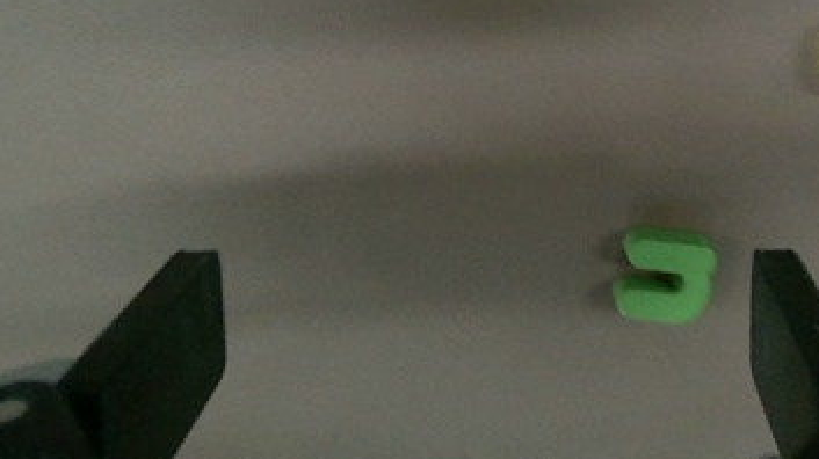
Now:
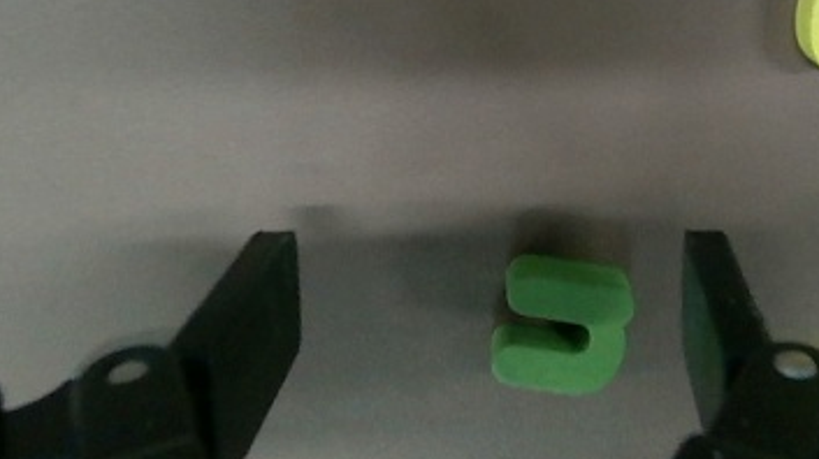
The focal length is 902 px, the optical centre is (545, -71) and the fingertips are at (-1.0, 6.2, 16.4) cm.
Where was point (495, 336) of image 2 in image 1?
[617, 283]
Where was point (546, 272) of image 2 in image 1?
[653, 237]
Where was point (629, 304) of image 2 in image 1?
[712, 258]
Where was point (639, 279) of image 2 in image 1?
[717, 240]
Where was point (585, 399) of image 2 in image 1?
[685, 326]
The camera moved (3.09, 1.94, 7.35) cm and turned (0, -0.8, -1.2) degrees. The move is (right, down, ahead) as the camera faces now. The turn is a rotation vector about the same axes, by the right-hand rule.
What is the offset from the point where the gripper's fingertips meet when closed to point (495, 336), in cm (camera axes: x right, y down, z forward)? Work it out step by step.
Match in image 1: (617, 283)
Lens distortion: small
Without the rotation = (617, 283) rotated by (0, 0.8, 1.2) degrees = (622, 285)
Parallax in x = 622 - 495 = 127 px
Pixels from centre = 622 - 545 = 77 px
Depth = (focal length * move right - pixels from centre * move ahead) / parallax = (902 * 3.09 - 77 * 7.35) / 127 = (2787.18 - 565.95) / 127 = 2221.23 / 127 = 17.5 cm
Right of the camera = (x - centre x) * depth / focal length = (495 - 545) * 17.5 / 902 = -1.0 cm
Down from the camera = (y - centre y) * depth / focal length = (336 - (-71)) * 17.5 / 902 = 7.9 cm
Offset = (right, down, depth) - fingertips = (-1.0, 7.9, 17.5) - (-1.0, 6.2, 16.4) = (0.0, 1.7, 1.1) cm
Between the fingers? no
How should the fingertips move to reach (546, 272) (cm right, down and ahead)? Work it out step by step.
Match in image 1: (653, 237)
Lens distortion: small
Without the rotation = (653, 237) rotated by (0, 0.8, 1.2) degrees = (659, 240)
Parallax in x = 659 - 546 = 113 px
Pixels from centre = 659 - 545 = 114 px
Depth = (focal length * move right - pixels from centre * move ahead) / parallax = (902 * 3.09 - 114 * 7.35) / 113 = (2787.18 - 837.9) / 113 = 1949.28 / 113 = 17.3 cm
Right of the camera = (x - centre x) * depth / focal length = (546 - 545) * 17.3 / 902 = 0.0 cm
Down from the camera = (y - centre y) * depth / focal length = (272 - (-71)) * 17.3 / 902 = 6.6 cm
Offset = (right, down, depth) - fingertips = (0.0, 6.6, 17.3) - (-1.0, 6.2, 16.4) = (1.0, 0.4, 0.9) cm
Between the fingers? maybe
